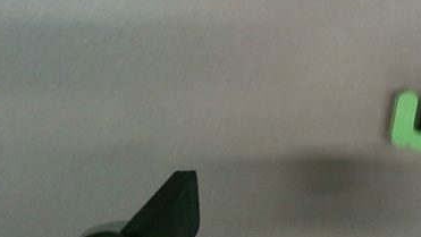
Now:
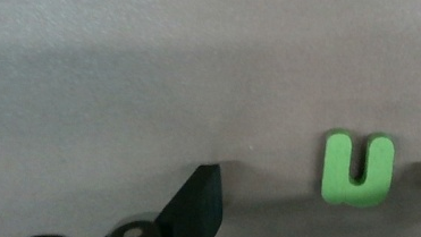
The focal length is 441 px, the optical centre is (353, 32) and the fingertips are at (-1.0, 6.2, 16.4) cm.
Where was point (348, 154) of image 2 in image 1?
[415, 108]
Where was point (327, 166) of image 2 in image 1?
[397, 116]
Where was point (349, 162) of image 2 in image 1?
[414, 114]
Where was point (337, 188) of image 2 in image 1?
[404, 134]
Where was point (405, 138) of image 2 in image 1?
out of view
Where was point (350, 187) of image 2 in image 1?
[413, 134]
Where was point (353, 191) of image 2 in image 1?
[416, 137]
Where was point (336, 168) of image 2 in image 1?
[404, 118]
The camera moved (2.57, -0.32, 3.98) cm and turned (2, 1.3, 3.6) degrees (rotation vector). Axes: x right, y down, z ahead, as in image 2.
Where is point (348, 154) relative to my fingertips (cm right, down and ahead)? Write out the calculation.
Same point in image 1: (415, 108)
Lens distortion: small
Without the rotation = (415, 108) rotated by (-2, -1.3, -3.6) degrees = (410, 120)
Shift in x = 410 - 348 = 62 px
Pixels from centre = 410 - 353 = 57 px
Depth = (focal length * move right - pixels from centre * move ahead) / shift = (441 * 2.57 - 57 * 3.98) / 62 = (1133.37 - 226.86) / 62 = 906.51 / 62 = 14.6 cm
Right of the camera = (x - centre x) * depth / focal length = (348 - 353) * 14.6 / 441 = -0.2 cm
Down from the camera = (y - centre y) * depth / focal length = (154 - 32) * 14.6 / 441 = 4.0 cm
Offset = (right, down, depth) - fingertips = (-0.2, 4.0, 14.6) - (-1.0, 6.2, 16.4) = (0.8, -2.2, -1.8) cm
Between the fingers? no
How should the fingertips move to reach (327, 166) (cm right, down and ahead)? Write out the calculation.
Same point in image 1: (397, 116)
Lens distortion: small
Without the rotation = (397, 116) rotated by (-2, -1.3, -3.6) degrees = (393, 129)
Shift in x = 393 - 327 = 66 px
Pixels from centre = 393 - 353 = 40 px
Depth = (focal length * move right - pixels from centre * move ahead) / shift = (441 * 2.57 - 40 * 3.98) / 66 = (1133.37 - 159.2) / 66 = 974.17 / 66 = 14.8 cm
Right of the camera = (x - centre x) * depth / focal length = (327 - 353) * 14.8 / 441 = -0.9 cm
Down from the camera = (y - centre y) * depth / focal length = (166 - 32) * 14.8 / 441 = 4.5 cm
Offset = (right, down, depth) - fingertips = (-0.9, 4.5, 14.8) - (-1.0, 6.2, 16.4) = (0.1, -1.7, -1.6) cm
Between the fingers? no
